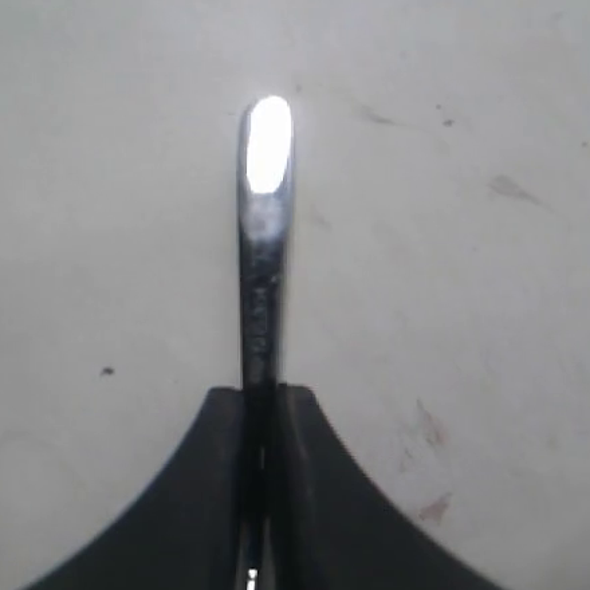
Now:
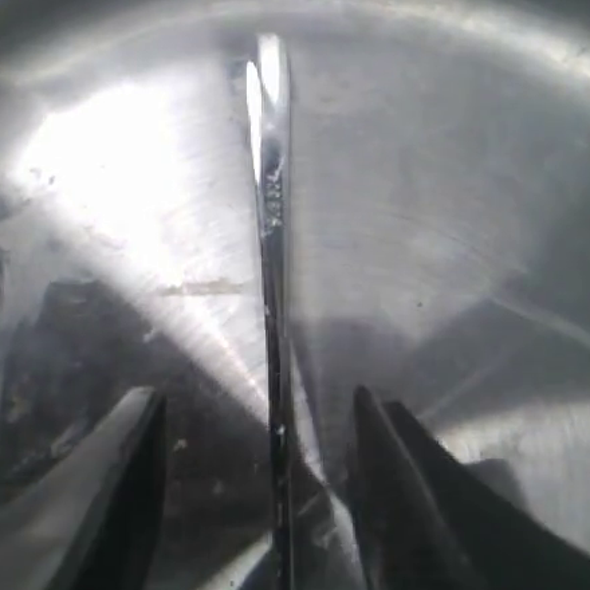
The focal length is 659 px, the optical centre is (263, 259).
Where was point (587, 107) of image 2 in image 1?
out of view
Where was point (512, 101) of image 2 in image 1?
out of view
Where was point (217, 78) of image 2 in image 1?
out of view
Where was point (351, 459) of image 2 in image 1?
on the gripper
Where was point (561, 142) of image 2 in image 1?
out of view
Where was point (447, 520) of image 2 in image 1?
on the gripper
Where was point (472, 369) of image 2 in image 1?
out of view
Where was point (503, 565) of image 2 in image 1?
on the gripper
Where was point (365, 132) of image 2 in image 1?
out of view
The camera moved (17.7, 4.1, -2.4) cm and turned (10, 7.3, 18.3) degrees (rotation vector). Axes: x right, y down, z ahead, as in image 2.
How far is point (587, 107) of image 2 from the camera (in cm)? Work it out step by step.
Match in image 1: out of view, so can't triangulate
Estimated depth ≈ 15.7 cm
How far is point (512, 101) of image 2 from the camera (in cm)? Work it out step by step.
Match in image 1: out of view, so can't triangulate
Estimated depth ≈ 15.8 cm
